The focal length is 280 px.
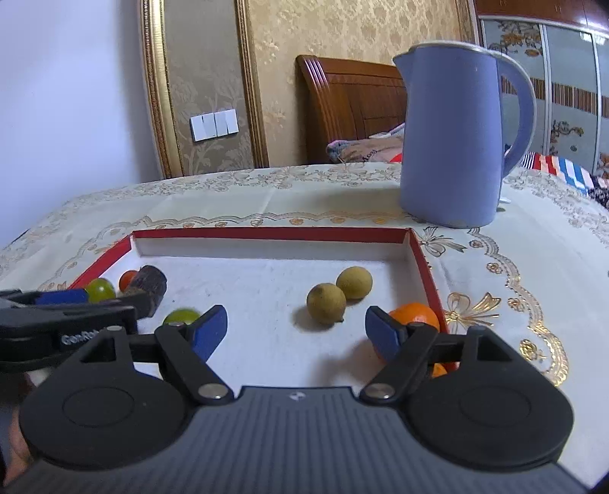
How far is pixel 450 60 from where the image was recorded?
0.24m

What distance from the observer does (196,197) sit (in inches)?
19.28

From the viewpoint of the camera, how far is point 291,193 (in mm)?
456

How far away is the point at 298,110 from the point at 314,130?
0.389 ft

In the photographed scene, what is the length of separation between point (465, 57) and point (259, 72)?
0.95m

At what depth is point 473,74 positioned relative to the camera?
0.779ft

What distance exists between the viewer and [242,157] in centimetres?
103.9

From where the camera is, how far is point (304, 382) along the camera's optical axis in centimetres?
16.2

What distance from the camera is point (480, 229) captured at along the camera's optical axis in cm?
30.8

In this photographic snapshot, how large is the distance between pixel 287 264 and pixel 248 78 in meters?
0.92

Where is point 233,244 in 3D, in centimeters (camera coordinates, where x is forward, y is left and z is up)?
(28.8, 6.6, -0.3)

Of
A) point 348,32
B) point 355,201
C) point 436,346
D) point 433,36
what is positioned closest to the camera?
point 436,346

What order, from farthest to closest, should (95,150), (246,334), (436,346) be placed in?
(95,150), (246,334), (436,346)

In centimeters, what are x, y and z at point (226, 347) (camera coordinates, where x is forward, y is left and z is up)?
(19.2, 5.2, -7.7)

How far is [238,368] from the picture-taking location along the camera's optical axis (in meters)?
0.17

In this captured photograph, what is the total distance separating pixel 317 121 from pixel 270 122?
0.20 meters

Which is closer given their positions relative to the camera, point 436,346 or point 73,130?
point 436,346

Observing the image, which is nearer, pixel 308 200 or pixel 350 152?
pixel 308 200

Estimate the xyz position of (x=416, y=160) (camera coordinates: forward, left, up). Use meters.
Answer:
(0.330, -0.152, 0.104)

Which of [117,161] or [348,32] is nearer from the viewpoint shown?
[117,161]

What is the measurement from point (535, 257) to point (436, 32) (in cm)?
223.8

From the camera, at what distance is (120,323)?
136 millimetres

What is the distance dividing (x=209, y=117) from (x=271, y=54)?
40.3cm
